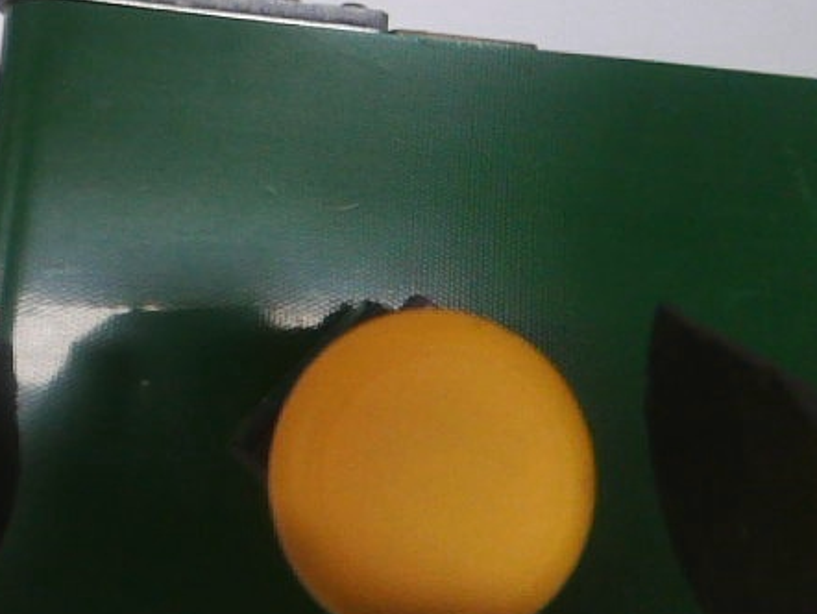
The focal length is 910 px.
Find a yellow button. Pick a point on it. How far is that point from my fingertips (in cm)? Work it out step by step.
Where the fingertips would meet: pixel (327, 449), depth ≈ 11.6 cm
Yellow button: pixel (433, 468), depth ≈ 9.6 cm
Ahead = object depth - fingertip depth = 9.6 - 11.6 = -2.0 cm
Right of the fingertips ≈ 1.1 cm
Down from the fingertips ≈ -0.4 cm
Total distance = √(ahead² + right² + down²) = √((-2.0)² + 1.1² + (-0.4)²) = 2.3 cm
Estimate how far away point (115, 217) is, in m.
0.180
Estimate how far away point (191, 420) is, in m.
0.175
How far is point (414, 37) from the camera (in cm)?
19.3
